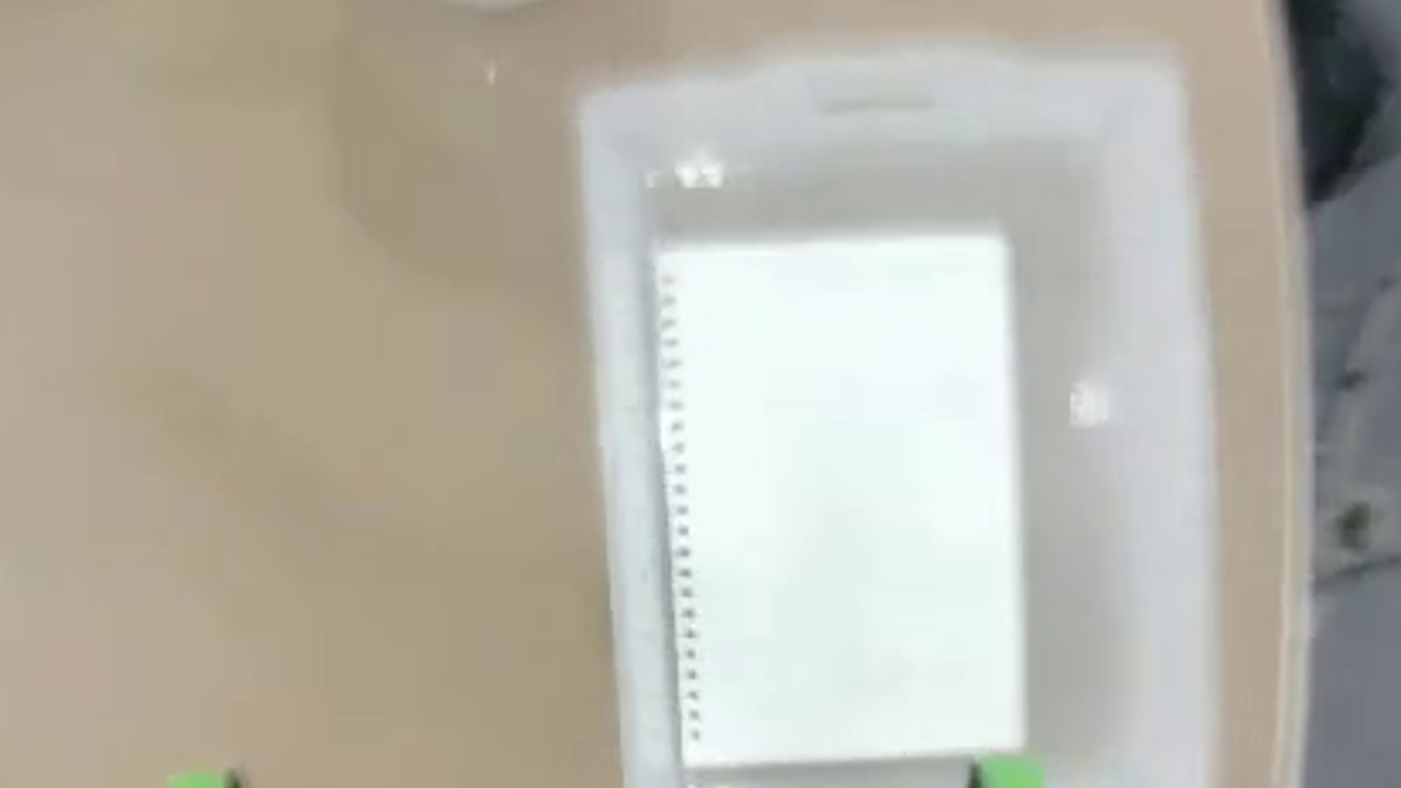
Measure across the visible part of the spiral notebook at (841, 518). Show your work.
Real span ≈ 21.0 cm
Opposite edges: (830, 240), (852, 758)
Apparent span = √((852 - 830)² + (758 - 240)²) = 518 px
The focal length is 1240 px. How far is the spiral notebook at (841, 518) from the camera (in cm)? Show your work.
Distance = focal length · real span / apparent span = 1240 · 21.0 / 518 = 50.3 cm
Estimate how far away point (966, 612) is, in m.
0.496
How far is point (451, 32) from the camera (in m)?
0.488
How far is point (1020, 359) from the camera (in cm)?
48.7
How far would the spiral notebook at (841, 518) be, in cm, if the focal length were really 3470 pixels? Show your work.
Distance = focal length · real span / apparent span = 3470 · 21.0 / 518 = 140.7 cm
